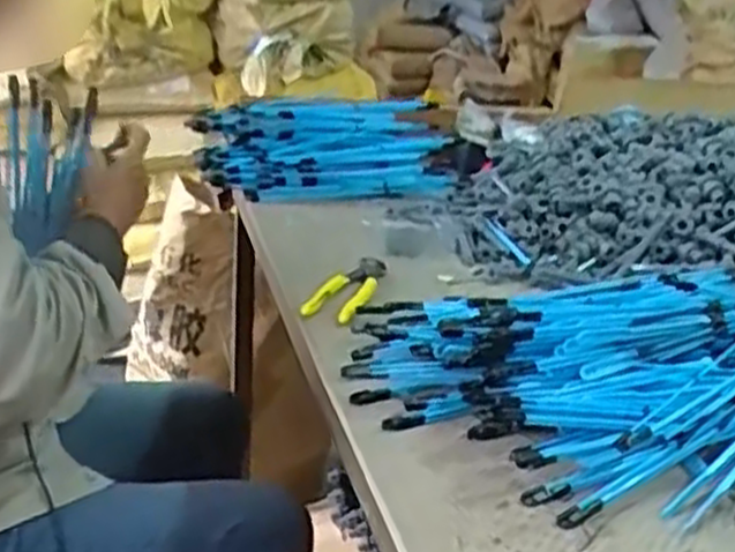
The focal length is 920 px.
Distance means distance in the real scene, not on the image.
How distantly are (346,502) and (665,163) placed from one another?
73.7 centimetres

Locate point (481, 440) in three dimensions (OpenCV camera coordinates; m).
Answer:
(0.082, 0.118, 0.660)

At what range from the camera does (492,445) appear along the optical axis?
0.657 meters

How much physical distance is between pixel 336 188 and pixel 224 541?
507 millimetres

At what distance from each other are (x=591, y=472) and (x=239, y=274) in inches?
37.70

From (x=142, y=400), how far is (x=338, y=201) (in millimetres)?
371

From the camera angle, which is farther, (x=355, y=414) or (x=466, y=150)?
(x=466, y=150)

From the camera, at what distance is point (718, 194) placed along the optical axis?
1.007m

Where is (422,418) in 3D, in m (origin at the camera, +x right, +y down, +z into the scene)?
(0.041, 0.105, 0.677)

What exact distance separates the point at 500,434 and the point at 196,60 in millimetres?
1676

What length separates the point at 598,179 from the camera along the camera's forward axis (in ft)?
3.661

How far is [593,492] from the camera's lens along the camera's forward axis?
0.592 metres

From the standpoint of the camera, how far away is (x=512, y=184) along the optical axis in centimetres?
116.6

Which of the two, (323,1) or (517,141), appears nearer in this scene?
(517,141)

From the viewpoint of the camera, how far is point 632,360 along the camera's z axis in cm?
68.3

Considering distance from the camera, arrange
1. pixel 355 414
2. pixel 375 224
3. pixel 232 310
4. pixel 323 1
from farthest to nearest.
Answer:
pixel 323 1
pixel 232 310
pixel 375 224
pixel 355 414

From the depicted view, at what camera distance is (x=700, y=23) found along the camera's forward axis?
266.4 centimetres

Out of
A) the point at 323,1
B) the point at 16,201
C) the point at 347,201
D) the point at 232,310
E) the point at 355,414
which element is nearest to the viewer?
the point at 355,414

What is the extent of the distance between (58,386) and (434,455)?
304mm

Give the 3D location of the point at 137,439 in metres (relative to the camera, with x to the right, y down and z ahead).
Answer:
(-0.271, 0.192, 1.079)

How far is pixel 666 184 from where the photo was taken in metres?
1.045

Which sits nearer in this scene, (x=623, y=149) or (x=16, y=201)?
(x=16, y=201)

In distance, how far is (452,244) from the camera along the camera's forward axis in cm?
105.6
